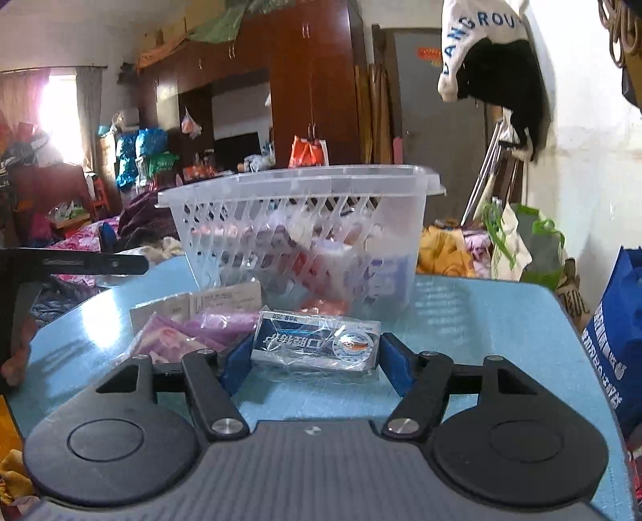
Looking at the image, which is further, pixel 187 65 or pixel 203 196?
pixel 187 65

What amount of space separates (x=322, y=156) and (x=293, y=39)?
113.4 centimetres

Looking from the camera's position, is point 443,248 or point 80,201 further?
point 80,201

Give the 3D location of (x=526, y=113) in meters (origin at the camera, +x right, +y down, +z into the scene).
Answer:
(0.844, -0.630, 0.872)

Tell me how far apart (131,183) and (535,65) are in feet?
11.83

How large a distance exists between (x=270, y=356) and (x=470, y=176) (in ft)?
8.79

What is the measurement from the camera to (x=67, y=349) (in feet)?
0.76

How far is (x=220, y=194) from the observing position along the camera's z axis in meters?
0.24

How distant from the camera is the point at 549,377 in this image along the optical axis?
6.30 inches

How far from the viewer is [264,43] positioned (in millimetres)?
2120

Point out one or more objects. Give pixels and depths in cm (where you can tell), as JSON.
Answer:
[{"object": "silver-blue wrapped box", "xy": [317, 344], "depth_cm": 12.2}, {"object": "blue bag", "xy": [618, 341]}, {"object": "table", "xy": [481, 321], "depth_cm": 24.4}, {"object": "white paper packet", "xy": [217, 299], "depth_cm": 25.1}]

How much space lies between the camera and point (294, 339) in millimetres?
125

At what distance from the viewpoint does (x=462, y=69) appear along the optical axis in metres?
0.87

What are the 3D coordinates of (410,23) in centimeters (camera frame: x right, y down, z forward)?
(87.7, -233.0, 203.3)

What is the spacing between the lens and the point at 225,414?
61 millimetres

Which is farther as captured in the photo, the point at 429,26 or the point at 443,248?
the point at 429,26

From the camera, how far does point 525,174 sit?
1173 millimetres

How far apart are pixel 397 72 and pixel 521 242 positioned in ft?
7.51
